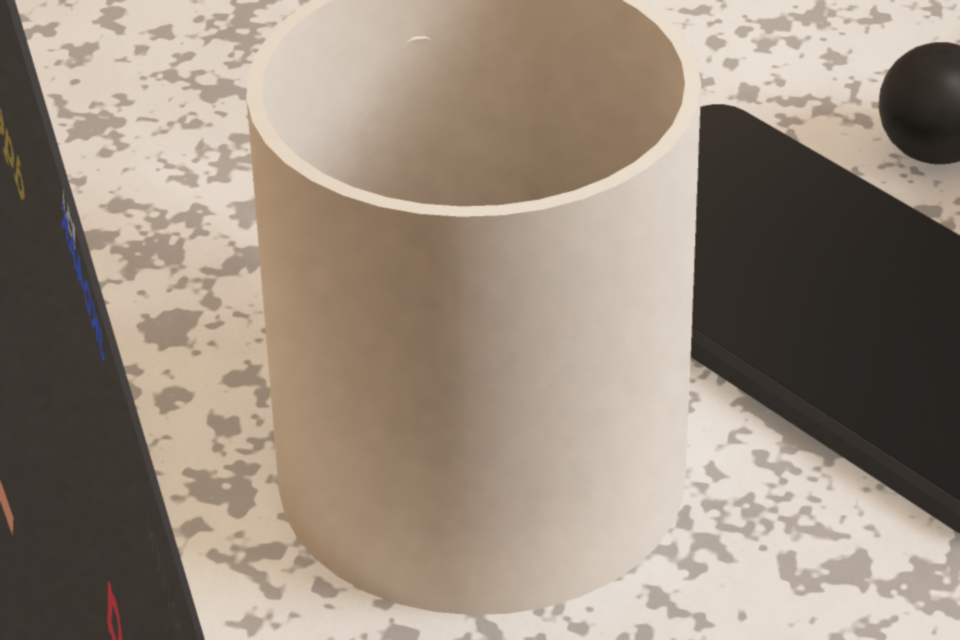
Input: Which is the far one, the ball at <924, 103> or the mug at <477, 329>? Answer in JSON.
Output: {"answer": "ball"}
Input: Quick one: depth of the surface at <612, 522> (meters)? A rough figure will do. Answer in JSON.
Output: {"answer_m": 0.57}
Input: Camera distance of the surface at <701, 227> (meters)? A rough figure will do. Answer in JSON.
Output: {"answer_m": 0.66}
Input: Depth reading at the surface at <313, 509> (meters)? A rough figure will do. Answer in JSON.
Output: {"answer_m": 0.58}
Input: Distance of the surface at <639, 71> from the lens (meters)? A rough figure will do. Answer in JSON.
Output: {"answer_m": 0.58}
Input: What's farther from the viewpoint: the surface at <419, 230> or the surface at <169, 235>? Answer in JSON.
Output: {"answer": "surface at <169, 235>"}
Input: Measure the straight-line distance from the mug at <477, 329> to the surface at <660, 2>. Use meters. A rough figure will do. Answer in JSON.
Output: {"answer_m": 0.24}
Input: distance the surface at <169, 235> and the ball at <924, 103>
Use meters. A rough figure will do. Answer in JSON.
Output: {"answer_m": 0.18}
